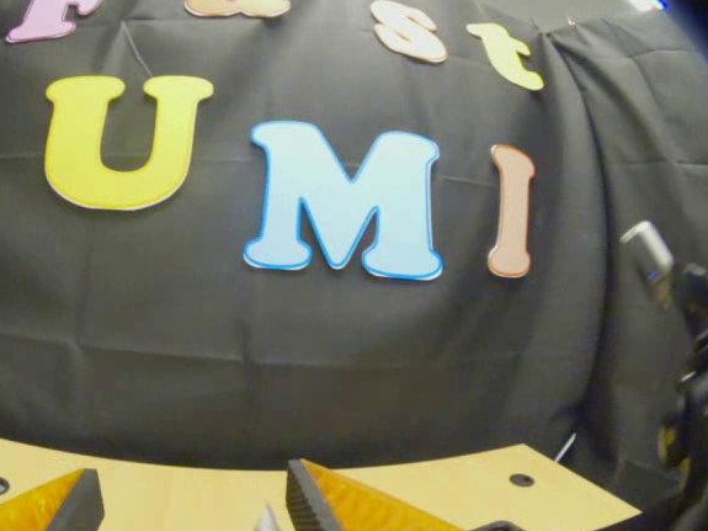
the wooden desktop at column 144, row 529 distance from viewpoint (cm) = 35.6
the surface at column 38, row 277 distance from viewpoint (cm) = 57.0
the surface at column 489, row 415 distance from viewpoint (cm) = 95.7
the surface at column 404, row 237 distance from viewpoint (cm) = 84.8
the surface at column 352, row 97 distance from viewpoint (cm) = 83.8
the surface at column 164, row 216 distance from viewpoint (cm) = 67.2
